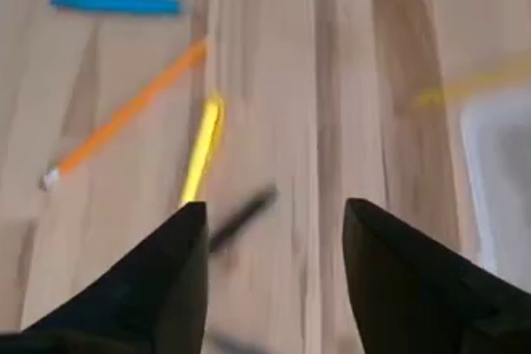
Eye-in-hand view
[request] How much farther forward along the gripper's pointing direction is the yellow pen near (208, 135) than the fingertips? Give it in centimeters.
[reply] roughly 26.7 centimeters
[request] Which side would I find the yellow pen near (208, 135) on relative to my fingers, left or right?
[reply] left
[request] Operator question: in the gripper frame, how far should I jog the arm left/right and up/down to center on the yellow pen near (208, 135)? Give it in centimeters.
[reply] 2.2 centimeters to the left and 8.4 centimeters down
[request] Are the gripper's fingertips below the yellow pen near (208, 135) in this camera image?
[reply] yes
